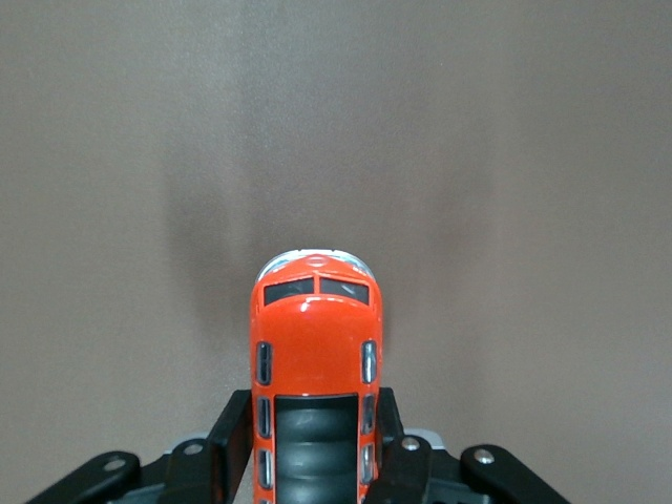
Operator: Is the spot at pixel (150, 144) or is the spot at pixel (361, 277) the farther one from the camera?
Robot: the spot at pixel (150, 144)
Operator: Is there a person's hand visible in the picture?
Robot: No, there isn't.
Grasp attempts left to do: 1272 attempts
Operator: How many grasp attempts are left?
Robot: 1272 attempts
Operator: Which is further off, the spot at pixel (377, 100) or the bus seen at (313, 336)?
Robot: the spot at pixel (377, 100)
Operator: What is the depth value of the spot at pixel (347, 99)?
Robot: 17.5 cm
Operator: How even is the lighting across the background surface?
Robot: It is fairly soft, with a faint bright sheen and some darker blurry shadows near the middle.
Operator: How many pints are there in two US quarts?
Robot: Four pints
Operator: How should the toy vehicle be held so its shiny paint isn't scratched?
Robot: Grip it gently by its sides.
